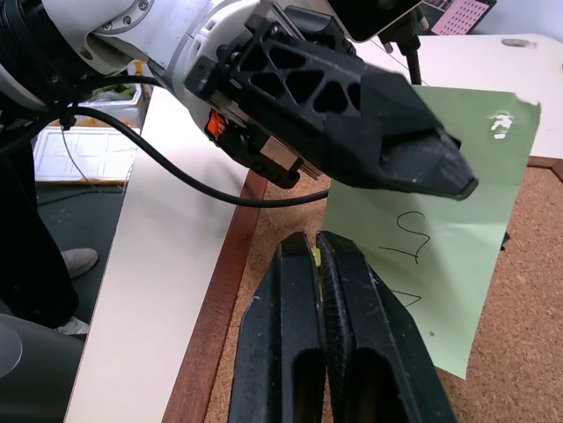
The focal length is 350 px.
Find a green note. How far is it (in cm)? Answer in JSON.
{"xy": [440, 265], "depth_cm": 10.4}
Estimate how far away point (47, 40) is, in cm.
17.0
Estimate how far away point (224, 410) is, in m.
0.152
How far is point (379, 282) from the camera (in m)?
0.073
